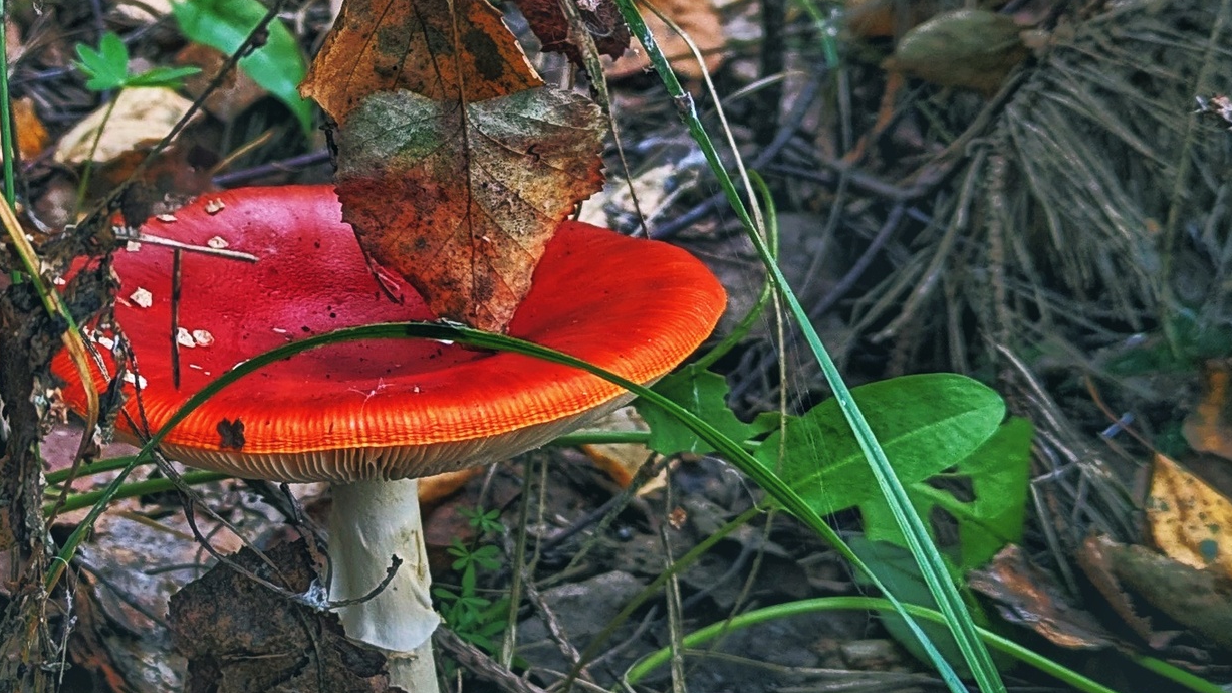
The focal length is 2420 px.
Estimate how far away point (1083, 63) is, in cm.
58.3
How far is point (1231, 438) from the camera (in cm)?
53.6
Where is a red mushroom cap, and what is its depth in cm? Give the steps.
Pixel: (393, 371)
Endpoints: (56, 364), (700, 341)
Size in pixels = sqrt((700 - 56)**2 + (364 - 341)**2) = 644 px
True size ~ 11.2 cm
Depth = focal length * true size / size in pixels = 2420 * 11.2 / 644 = 42.1 cm
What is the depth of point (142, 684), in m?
0.47
